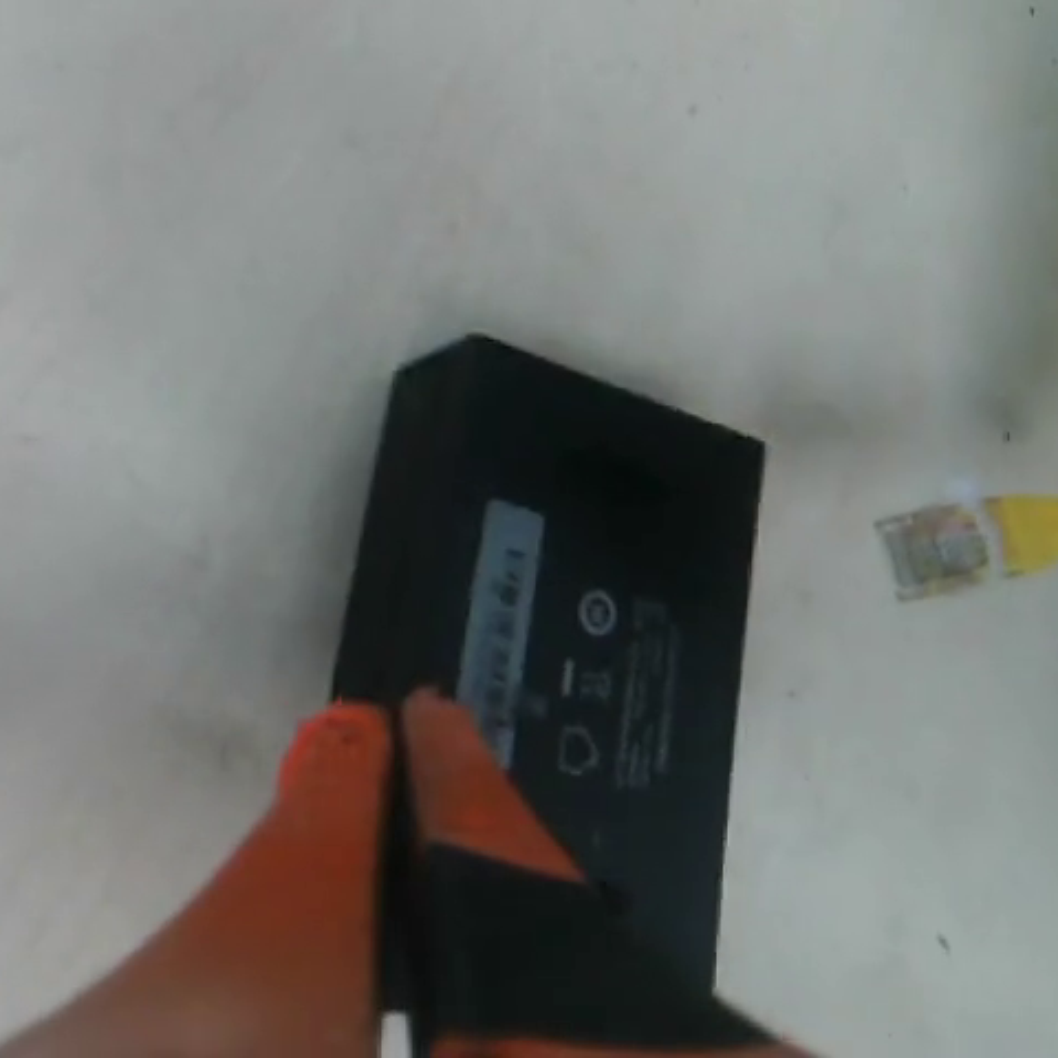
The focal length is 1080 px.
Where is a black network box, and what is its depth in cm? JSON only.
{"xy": [554, 567], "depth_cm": 13.4}
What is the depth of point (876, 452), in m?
0.198
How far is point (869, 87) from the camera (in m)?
0.210
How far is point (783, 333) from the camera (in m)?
0.191
